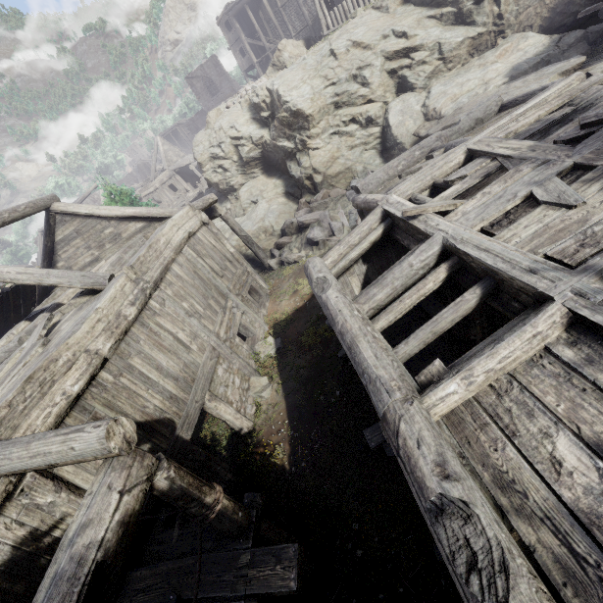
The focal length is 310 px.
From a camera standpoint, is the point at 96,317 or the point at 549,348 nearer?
the point at 549,348

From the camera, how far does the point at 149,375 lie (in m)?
7.04

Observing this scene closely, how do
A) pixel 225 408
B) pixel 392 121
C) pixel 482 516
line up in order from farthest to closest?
pixel 392 121 → pixel 225 408 → pixel 482 516

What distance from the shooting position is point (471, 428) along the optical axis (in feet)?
10.3

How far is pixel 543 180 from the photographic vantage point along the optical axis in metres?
4.68

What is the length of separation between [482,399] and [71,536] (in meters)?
4.30

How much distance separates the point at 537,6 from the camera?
1418 centimetres

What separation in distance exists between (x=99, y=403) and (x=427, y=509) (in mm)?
5802

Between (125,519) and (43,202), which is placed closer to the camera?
(125,519)

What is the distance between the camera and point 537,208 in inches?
174

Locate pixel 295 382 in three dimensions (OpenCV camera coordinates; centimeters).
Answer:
(-17, 243, 931)

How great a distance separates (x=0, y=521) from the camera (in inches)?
161

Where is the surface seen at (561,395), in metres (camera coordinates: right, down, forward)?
(2.36, 0.86, 2.82)

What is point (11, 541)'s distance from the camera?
4.08m

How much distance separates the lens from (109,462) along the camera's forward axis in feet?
11.7

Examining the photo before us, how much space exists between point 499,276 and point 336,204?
37.6 feet

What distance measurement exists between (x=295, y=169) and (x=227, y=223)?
17.5 feet

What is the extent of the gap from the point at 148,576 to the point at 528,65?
1934cm

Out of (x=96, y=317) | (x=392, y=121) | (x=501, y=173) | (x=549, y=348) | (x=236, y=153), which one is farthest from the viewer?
(x=236, y=153)

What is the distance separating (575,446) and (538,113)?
22.2 feet

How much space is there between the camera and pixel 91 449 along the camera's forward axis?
136 inches

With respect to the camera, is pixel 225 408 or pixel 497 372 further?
pixel 225 408

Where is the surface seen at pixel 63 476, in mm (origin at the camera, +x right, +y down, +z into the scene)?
(-3696, 2710, 4866)
